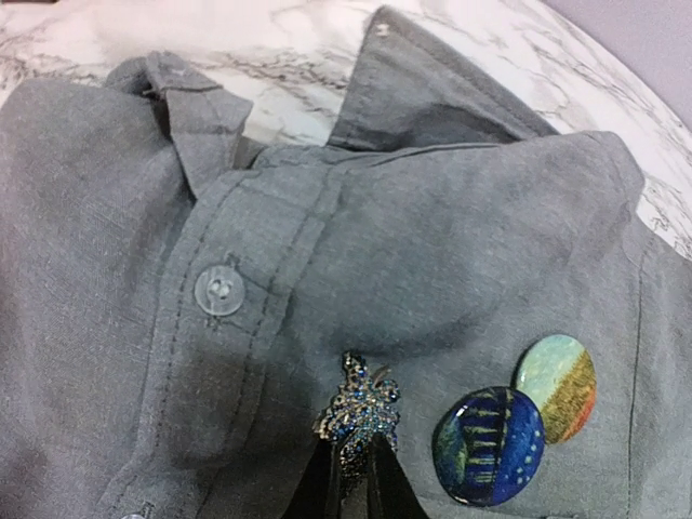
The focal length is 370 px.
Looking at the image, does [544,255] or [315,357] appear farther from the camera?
[544,255]

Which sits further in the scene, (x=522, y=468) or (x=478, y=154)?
(x=478, y=154)

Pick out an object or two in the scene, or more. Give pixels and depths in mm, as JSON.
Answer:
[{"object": "small blue-jewelled brooch", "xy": [360, 406], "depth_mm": 88}]

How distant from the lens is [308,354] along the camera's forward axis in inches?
4.10

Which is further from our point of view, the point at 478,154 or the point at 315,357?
the point at 478,154

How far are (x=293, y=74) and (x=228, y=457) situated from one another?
0.507 ft

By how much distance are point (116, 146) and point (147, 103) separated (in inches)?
0.97

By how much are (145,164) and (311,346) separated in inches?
3.33

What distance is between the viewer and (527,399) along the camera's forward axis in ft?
0.36

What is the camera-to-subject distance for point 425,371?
11.3 cm

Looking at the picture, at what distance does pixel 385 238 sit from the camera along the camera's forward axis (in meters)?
0.12

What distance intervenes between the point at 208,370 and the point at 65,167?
9.1cm

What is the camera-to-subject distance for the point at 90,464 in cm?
7.9

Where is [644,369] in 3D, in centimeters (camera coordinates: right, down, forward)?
(14.4, 5.4, 13.3)

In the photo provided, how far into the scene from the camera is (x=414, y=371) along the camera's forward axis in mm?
113

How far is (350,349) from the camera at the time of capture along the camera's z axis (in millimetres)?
108

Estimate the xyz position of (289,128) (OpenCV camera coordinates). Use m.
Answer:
(-0.024, -0.053, 0.143)

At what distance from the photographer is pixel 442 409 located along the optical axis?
4.34 inches
